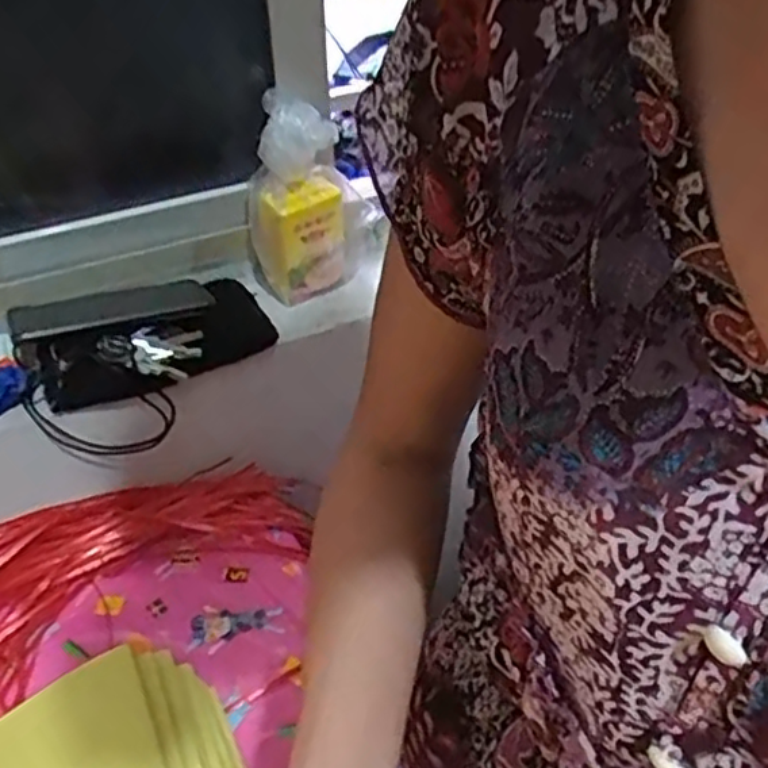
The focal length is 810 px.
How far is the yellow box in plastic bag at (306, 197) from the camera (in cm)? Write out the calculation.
Edge pixels: (315, 108), (284, 305)
Physical size ≈ 18.4 cm
Apparent size = sqrt((315 - 284)^2 + (305 - 108)^2) = 199 px
Depth = focal length * physical size / apparent size = 810 * 18.4 / 199 = 74.9 cm
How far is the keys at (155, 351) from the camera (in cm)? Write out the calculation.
Edge pixels: (96, 350), (201, 356)
Physical size ≈ 9.0 cm
Apparent size = sqrt((201 - 96)^2 + (356 - 350)^2) = 105 px
Depth = focal length * physical size / apparent size = 810 * 9.0 / 105 = 69.4 cm
